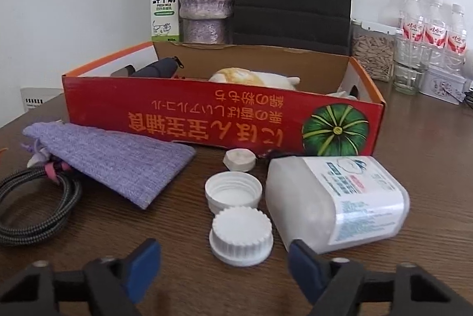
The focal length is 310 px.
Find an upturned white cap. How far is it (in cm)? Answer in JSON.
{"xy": [233, 192], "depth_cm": 21.7}
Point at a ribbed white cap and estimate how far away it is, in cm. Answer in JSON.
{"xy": [241, 241], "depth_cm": 17.7}
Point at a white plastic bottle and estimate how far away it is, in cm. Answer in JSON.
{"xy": [336, 200], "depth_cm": 16.6}
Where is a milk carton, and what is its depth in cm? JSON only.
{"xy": [165, 6], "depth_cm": 66.6}
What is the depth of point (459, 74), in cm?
50.2
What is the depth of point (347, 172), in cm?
19.1
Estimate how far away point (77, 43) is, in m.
0.899
